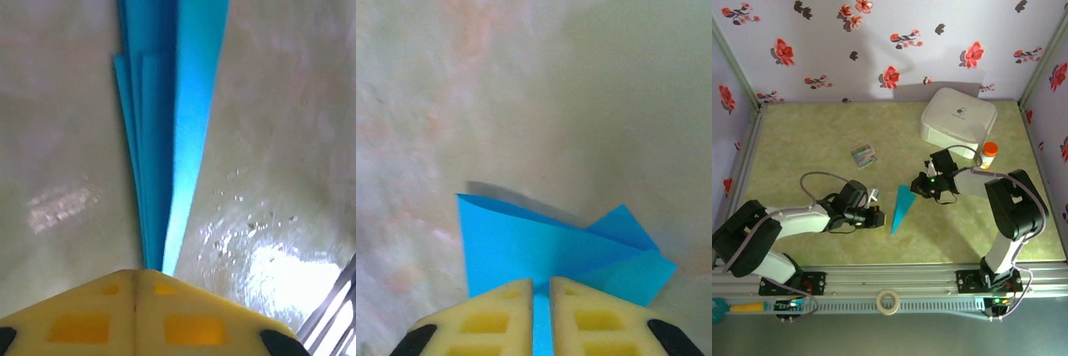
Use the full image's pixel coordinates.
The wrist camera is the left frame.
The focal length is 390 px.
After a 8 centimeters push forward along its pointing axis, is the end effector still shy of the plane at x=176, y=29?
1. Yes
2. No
2. No
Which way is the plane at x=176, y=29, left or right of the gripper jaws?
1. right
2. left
1. right
